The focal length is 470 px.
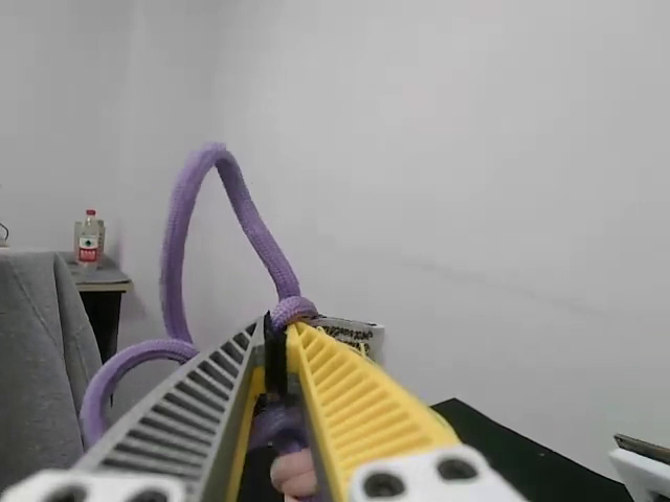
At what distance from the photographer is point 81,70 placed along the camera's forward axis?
5.671 feet

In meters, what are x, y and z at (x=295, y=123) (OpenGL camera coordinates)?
(-0.064, 0.310, -1.196)

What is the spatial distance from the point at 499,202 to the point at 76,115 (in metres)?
1.59

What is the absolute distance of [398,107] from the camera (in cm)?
94.4

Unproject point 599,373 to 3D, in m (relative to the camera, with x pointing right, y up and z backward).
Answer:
(0.383, -0.175, -0.654)

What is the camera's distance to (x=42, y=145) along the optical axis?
5.624ft

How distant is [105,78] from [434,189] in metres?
1.45

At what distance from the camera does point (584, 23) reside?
687 mm

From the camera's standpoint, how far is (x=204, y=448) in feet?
0.27

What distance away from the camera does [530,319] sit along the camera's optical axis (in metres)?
0.73

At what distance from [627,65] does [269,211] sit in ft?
2.85

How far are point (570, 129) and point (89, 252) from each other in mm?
1692

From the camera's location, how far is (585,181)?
675mm

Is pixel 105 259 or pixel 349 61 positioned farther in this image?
pixel 105 259

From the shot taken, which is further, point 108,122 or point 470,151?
point 108,122

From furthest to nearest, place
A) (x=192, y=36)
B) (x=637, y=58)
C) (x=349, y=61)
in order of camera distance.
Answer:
(x=192, y=36)
(x=349, y=61)
(x=637, y=58)

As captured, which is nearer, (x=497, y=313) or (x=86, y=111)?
(x=497, y=313)

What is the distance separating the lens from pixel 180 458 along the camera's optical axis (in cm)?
7.9

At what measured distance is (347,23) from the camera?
1056mm

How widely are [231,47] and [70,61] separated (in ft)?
2.31

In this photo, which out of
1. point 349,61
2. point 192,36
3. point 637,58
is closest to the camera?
point 637,58

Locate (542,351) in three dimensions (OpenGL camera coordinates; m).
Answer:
(0.335, -0.159, -0.716)

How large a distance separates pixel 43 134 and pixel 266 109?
37.22 inches
